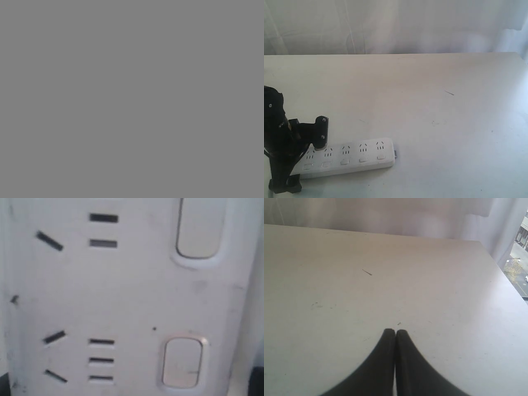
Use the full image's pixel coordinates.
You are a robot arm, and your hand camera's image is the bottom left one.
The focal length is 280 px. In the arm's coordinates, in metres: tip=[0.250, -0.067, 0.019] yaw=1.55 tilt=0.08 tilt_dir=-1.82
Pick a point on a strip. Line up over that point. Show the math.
Strip: at (122, 296)
Spot straight below the gripper: (141, 387)
Offset right in the image ≈ -0.004 m
Offset up in the image ≈ 0.048 m
Image right, in the arm's axes = (cos(yaw), sin(yaw)) = (cos(1.55), sin(1.55)) = (0.021, 1.000)
Image up, in the arm's axes = (-sin(yaw), cos(yaw)) = (-1.000, 0.021)
Move = offset right × image right + offset up × image up = -0.004 × (0.021, 1.000) + 0.048 × (-1.000, 0.021) = (-0.048, -0.003) m
New position = tip + move = (0.250, -0.067) + (-0.048, -0.003) = (0.202, -0.070) m
Length of the move = √((-0.048)² + (-0.003)²) = 0.048 m
Lined up before the move (within 0.02 m)? 0.048 ≥ 0.02, so no
